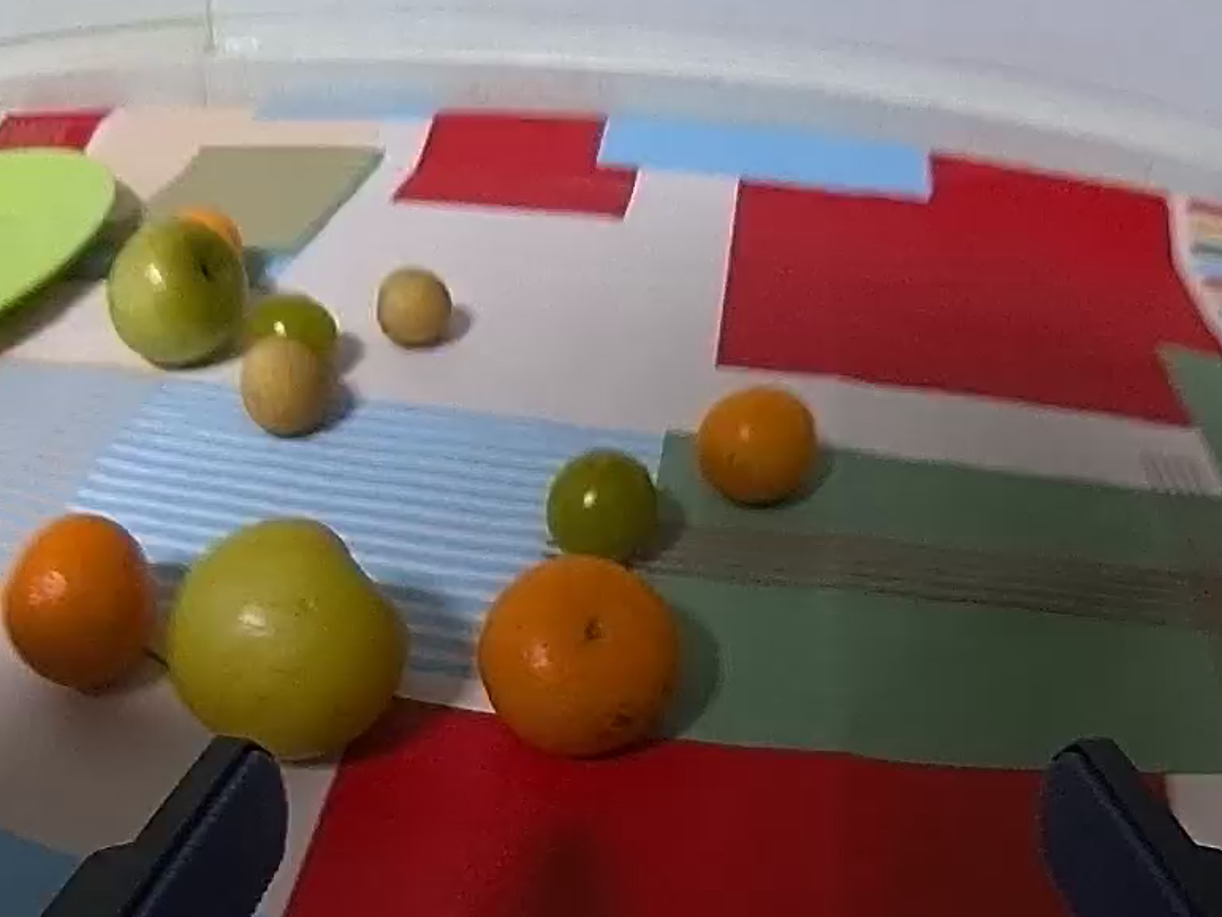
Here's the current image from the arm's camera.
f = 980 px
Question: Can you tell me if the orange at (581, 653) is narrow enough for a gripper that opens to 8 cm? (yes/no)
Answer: yes

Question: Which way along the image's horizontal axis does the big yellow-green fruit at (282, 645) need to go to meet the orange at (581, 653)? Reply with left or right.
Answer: right

